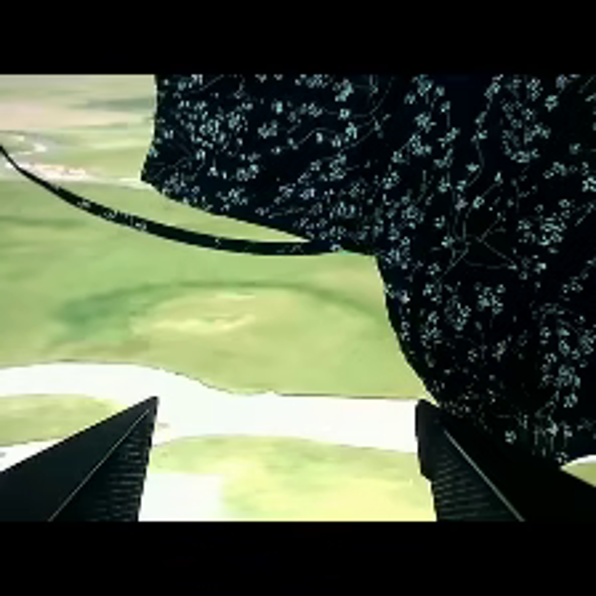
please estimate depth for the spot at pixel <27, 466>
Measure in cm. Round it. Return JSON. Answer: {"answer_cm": 12}
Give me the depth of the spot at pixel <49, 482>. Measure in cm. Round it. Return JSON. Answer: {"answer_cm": 11}
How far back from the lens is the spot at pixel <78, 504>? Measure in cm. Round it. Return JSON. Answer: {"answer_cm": 10}
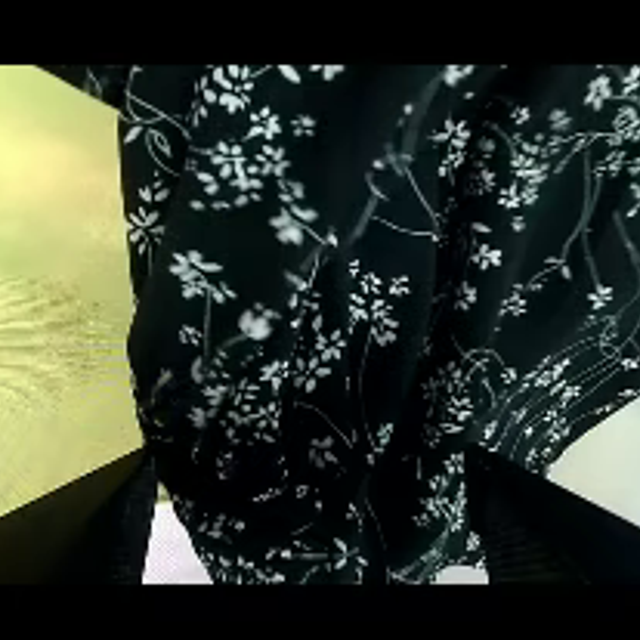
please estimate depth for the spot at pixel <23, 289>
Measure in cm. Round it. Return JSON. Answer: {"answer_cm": 16}
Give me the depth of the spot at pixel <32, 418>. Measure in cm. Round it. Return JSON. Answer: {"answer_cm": 17}
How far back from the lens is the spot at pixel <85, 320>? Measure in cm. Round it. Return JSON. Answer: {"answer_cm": 18}
